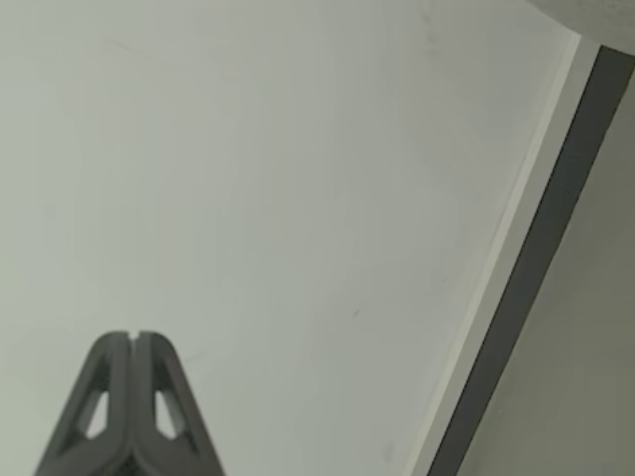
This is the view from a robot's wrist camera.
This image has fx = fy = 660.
Less than 160 cm between the lens and the spot at pixel (x=510, y=387)? yes
Give the depth of the spot at pixel (x=120, y=11) relative to the camera. Measure in cm. approximately 56.1 cm
Of the two, the spot at pixel (x=116, y=108) and the spot at pixel (x=413, y=334), which is closest to the camera? the spot at pixel (x=116, y=108)
Let me know the depth of the spot at pixel (x=451, y=235). Measure in cm. approximately 74.7 cm
Please report the distance between the lens and the spot at pixel (x=12, y=339). Measure in cm. approximately 65.1 cm
How far does the camera sit from the spot at pixel (x=160, y=106)? Measure in cm. approximately 60.4 cm
From the spot at pixel (x=12, y=339), how far is the spot at pixel (x=160, y=106)? Measure in cm. approximately 29.5 cm
